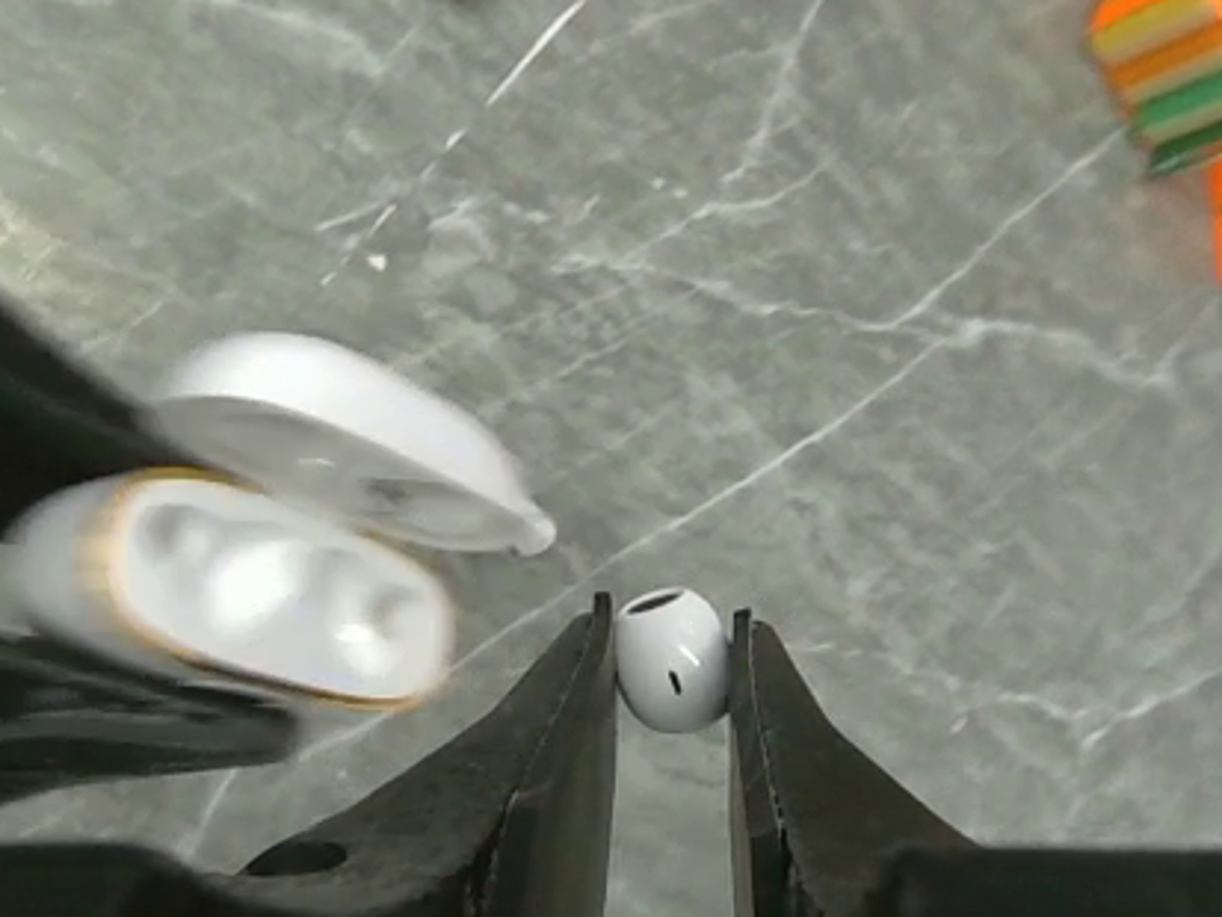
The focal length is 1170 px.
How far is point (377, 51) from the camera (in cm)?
41.5
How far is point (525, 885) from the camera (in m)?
0.075
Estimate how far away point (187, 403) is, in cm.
13.0
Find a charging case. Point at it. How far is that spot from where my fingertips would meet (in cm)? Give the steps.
Where the fingertips would meet: at (669, 643), depth: about 14.9 cm
Charging case: at (258, 572), depth: about 13.9 cm
Ahead = object depth - fingertip depth = 13.9 - 14.9 = -1.0 cm
Right of the fingertips: about -4.9 cm
Down from the fingertips: about -1.0 cm
Distance = sqrt(ahead^2 + right^2 + down^2) = sqrt((-1.0)^2 + (-4.9)^2 + (-1.0)^2) = 5.1 cm
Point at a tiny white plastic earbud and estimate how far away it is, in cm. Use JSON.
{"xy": [673, 640], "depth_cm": 14.4}
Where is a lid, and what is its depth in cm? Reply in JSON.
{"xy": [297, 415], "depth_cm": 13.3}
